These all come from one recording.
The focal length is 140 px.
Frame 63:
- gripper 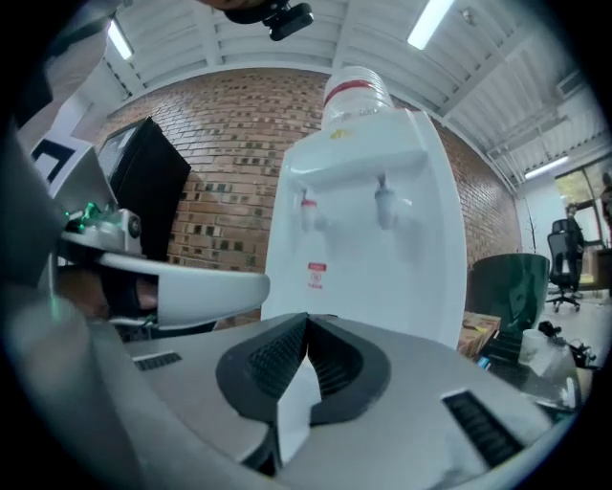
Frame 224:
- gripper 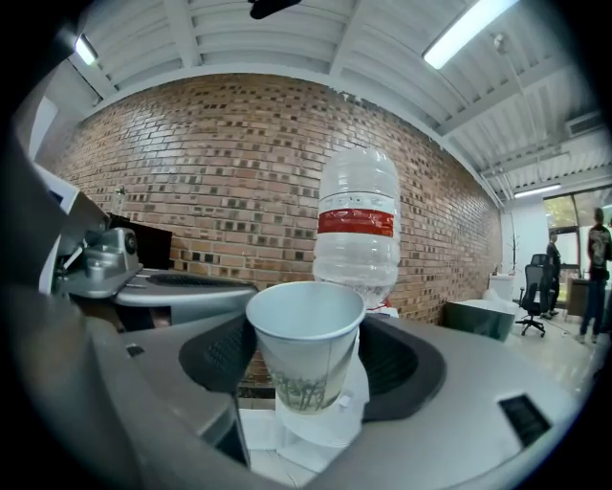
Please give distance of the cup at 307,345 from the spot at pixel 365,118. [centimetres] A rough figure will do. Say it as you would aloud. one hundred forty-seven centimetres
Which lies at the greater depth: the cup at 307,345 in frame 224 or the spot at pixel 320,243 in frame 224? the spot at pixel 320,243 in frame 224
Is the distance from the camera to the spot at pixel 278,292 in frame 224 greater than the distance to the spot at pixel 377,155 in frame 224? no
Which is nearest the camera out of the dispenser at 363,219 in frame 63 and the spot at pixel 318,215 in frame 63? the dispenser at 363,219 in frame 63
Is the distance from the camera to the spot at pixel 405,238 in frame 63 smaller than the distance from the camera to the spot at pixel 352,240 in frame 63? yes
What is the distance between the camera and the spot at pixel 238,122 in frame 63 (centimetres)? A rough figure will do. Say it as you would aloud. seventy-four centimetres
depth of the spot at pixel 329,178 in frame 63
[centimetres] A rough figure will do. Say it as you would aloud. twenty-three centimetres
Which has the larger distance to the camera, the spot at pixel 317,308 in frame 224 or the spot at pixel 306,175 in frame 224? the spot at pixel 306,175 in frame 224
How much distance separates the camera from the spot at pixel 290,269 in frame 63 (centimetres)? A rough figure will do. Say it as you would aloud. twenty-five centimetres
